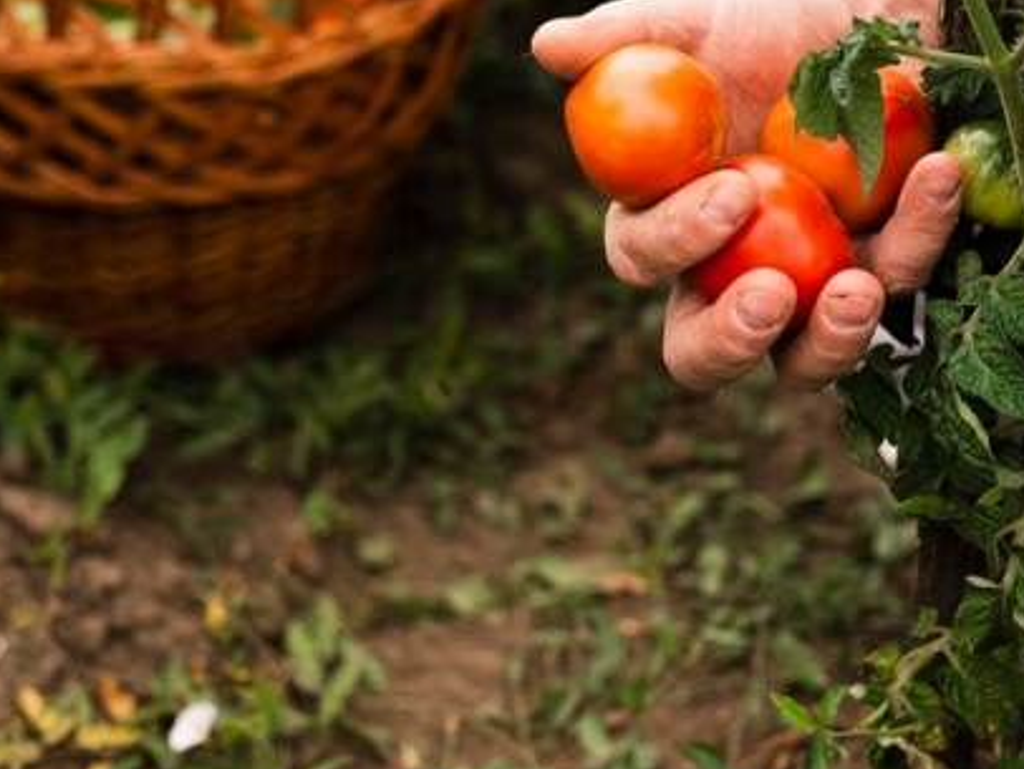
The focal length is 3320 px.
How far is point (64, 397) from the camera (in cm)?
168.1
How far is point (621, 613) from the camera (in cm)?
160.8
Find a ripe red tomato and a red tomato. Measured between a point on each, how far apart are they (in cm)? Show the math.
Ripe red tomato: at (646, 122), depth ~ 119.9 cm
Red tomato: at (846, 160), depth ~ 123.0 cm
Gap across the image ~ 7.3 cm
Depth gap = 123.0 - 119.9 = 3.1 cm
Total distance = sqrt(gap across the image**2 + depth gap**2) = sqrt(7.3**2 + 3.1**2) = 7.9 cm
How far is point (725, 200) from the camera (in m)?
1.195
